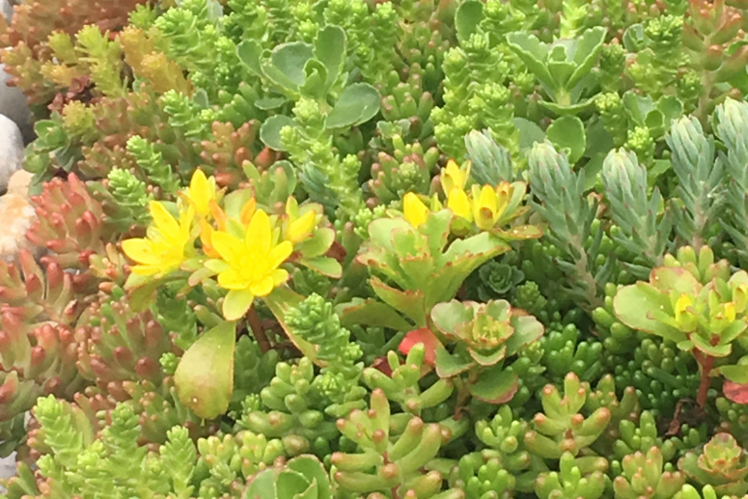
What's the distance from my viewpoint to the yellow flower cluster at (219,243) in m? 0.362 meters.
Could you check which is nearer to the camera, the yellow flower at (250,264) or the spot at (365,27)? The yellow flower at (250,264).
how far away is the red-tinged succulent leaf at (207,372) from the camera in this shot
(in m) 0.376 meters.
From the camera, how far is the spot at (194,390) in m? 0.376 meters.
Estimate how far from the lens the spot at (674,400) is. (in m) 0.383 meters.
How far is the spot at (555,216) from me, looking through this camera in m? 0.379 meters.
